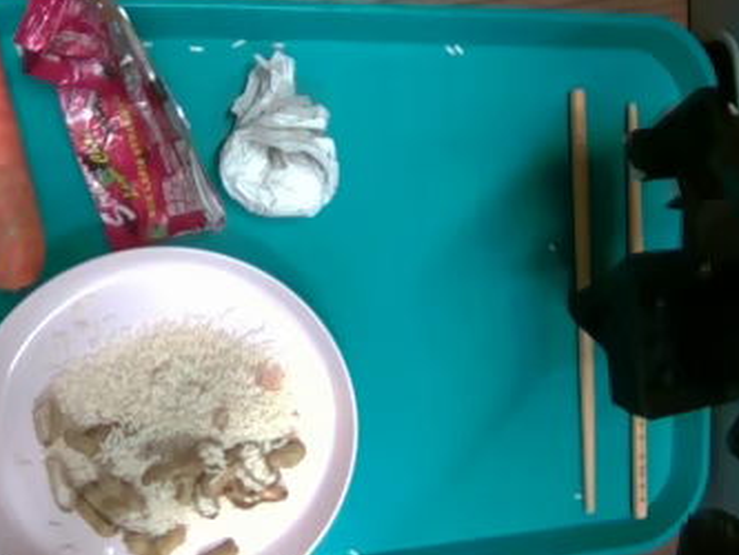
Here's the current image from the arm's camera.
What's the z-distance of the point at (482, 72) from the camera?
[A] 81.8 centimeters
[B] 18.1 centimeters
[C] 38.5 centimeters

[C]

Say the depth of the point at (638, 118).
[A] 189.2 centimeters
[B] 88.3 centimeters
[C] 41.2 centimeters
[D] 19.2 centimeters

[C]

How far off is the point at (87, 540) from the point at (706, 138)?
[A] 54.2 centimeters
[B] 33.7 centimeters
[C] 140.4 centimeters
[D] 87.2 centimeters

[B]

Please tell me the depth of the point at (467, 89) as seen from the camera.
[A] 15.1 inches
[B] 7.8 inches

[A]

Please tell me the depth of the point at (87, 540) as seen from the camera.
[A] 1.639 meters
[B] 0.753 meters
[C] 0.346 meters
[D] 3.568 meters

[C]

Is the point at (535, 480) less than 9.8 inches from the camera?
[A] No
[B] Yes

[A]

